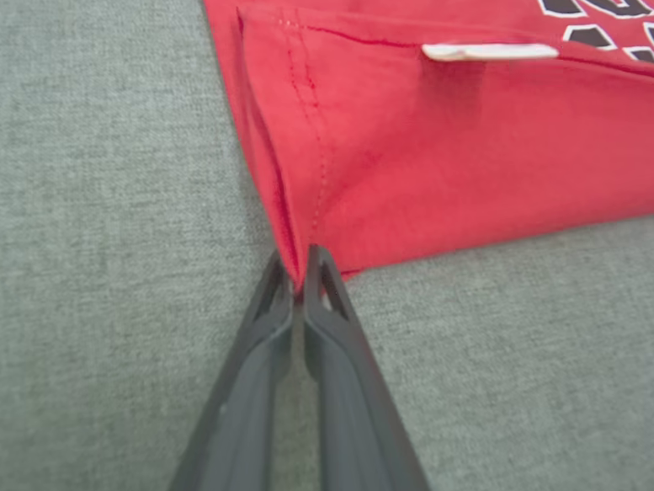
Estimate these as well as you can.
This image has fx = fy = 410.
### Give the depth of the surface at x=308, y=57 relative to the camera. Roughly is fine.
It's 12 cm away.

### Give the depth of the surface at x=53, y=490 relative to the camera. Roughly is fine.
It's 7 cm away.

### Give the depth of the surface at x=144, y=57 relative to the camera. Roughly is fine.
It's 11 cm away.

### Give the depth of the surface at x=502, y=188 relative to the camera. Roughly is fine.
It's 13 cm away.

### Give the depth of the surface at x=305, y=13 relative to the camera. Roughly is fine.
It's 13 cm away.

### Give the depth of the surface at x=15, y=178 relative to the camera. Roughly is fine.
It's 9 cm away.

